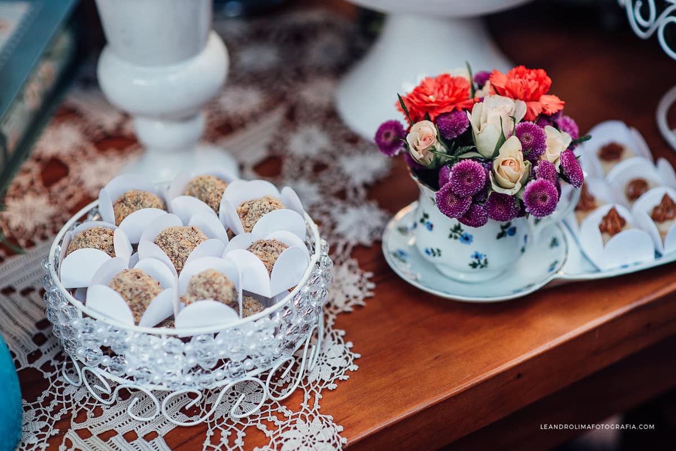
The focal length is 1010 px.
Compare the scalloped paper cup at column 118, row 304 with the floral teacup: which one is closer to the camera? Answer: The scalloped paper cup.
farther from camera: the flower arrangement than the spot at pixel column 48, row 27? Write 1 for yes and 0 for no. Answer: 0
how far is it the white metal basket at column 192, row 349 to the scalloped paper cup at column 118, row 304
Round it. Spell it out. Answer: Six centimetres.
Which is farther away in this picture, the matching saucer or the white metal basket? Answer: The matching saucer.
